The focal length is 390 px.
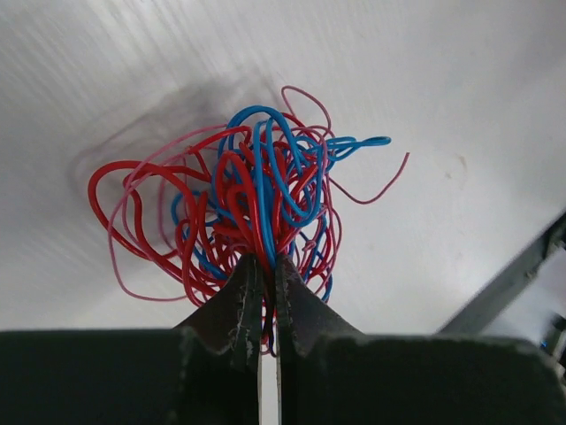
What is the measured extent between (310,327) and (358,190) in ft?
0.53

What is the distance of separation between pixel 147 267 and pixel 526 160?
330 millimetres

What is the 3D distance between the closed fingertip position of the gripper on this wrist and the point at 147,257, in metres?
0.05

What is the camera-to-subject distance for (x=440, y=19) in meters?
0.20

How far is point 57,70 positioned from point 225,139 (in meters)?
0.06

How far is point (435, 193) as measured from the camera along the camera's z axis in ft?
0.93

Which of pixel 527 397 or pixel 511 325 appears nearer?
pixel 527 397

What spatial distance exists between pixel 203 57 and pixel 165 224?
7.2 cm

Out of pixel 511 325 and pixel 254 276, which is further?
pixel 511 325

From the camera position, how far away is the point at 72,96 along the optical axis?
0.12 metres

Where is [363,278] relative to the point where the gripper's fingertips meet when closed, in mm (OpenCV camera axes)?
(63, 29, 135)

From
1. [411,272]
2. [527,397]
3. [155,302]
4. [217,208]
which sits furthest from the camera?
[411,272]

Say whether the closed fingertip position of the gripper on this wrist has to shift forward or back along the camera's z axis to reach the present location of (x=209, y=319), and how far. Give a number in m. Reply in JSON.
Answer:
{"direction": "back", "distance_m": 0.067}

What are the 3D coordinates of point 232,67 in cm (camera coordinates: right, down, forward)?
(-2.0, -5.7, 15.0)

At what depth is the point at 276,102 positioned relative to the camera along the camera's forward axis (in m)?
0.17

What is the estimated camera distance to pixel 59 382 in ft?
0.10

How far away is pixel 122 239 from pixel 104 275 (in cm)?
2.4

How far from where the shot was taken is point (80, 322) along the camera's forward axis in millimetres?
168

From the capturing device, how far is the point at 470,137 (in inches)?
10.70

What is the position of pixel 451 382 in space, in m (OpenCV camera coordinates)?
(0.013, 0.013, 0.030)

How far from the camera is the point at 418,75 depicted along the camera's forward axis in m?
0.21

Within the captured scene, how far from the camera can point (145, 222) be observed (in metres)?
0.16

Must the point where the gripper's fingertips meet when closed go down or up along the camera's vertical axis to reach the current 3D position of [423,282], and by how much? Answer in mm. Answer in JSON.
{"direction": "down", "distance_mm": 43}

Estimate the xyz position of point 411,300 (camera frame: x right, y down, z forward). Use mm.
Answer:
(117, 80, 352)

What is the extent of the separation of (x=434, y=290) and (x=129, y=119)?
1.069ft

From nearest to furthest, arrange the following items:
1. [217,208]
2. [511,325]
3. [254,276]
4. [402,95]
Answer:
[254,276]
[217,208]
[402,95]
[511,325]

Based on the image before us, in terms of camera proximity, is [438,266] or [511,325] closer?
[438,266]
